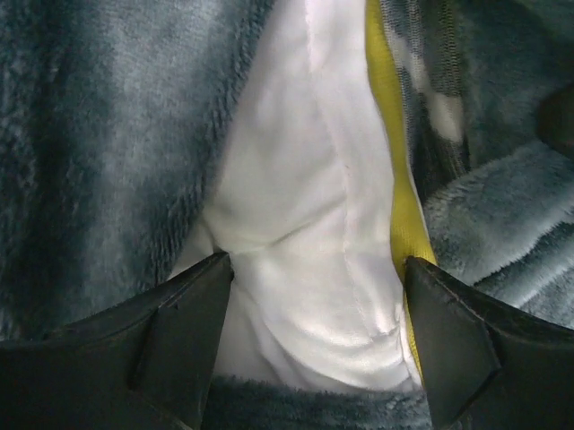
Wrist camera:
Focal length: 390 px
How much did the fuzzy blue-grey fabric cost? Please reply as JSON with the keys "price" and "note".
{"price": null, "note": "The photo doesn't show what the fabric cost."}
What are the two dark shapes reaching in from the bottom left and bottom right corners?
They look like the two black fingers of the gripper holding the camera.
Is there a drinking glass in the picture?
No, there is no drinking glass in view.
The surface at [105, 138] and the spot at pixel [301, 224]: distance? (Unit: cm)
approx. 6.9 centimetres
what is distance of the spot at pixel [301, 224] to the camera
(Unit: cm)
approx. 13.4 centimetres
